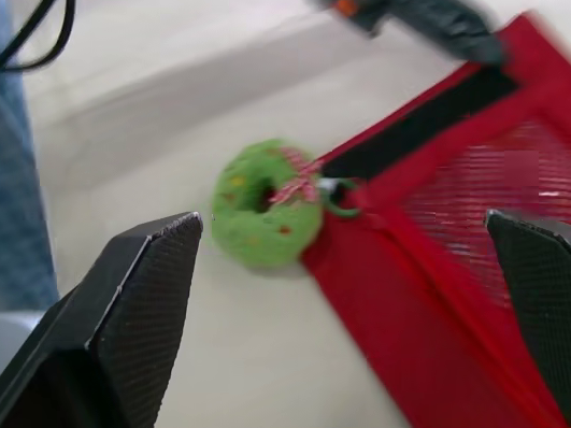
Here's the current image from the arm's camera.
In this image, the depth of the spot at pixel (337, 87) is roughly 27 cm.
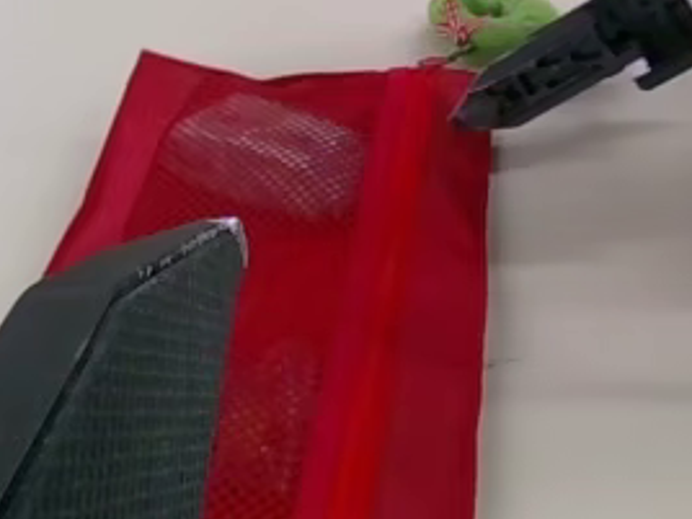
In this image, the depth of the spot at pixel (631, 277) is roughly 36 cm.
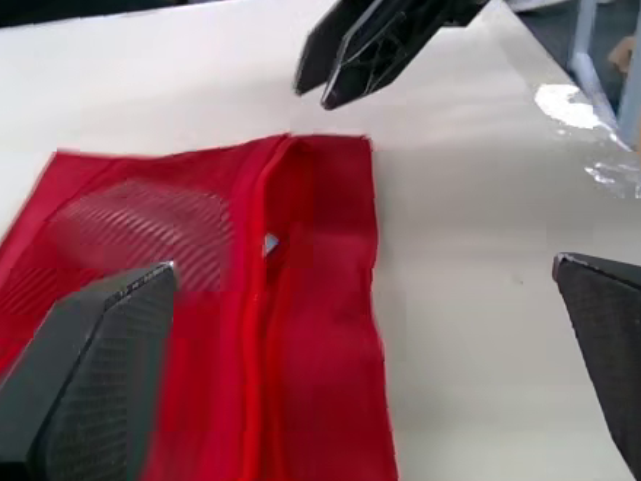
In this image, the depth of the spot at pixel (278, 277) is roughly 23 cm.
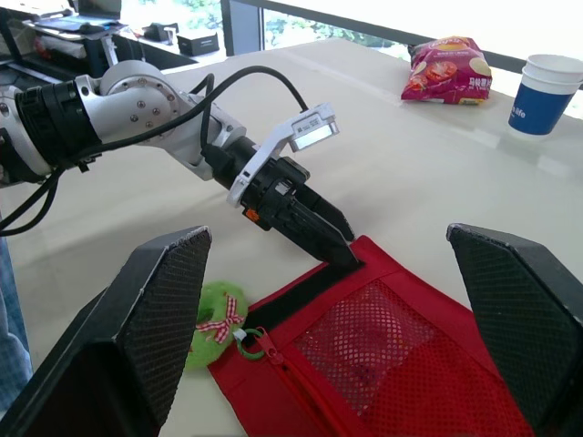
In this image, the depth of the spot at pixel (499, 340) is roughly 8 cm.
